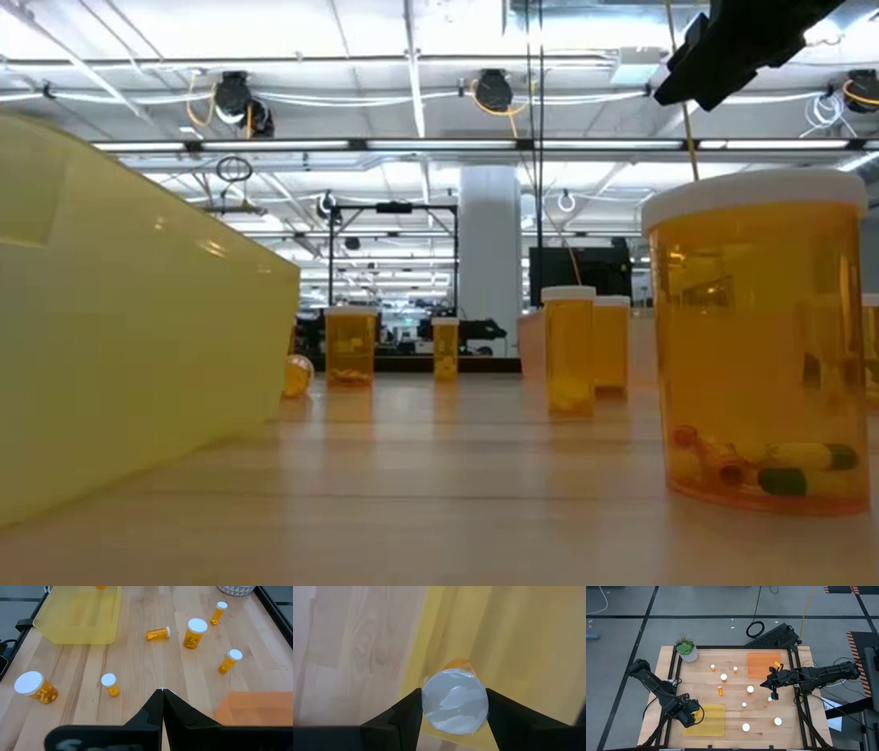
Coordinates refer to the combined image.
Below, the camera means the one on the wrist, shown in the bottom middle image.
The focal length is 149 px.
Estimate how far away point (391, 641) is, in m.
0.214
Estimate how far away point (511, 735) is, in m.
0.072
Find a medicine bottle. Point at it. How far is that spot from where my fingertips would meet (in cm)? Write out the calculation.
Where the fingertips would meet: at (454, 696), depth ≈ 11.0 cm
Medicine bottle: at (454, 702), depth ≈ 9.5 cm
Ahead = object depth − fingertip depth = 9.5 − 11.0 = -1.5 cm
Right of the fingertips ≈ -0.1 cm
Down from the fingertips ≈ 0.1 cm
Straight-line distance = √(ahead² + right² + down²) = √((-1.5)² + (-0.1)² + 0.1²) = 1.5 cm
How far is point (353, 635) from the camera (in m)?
0.214
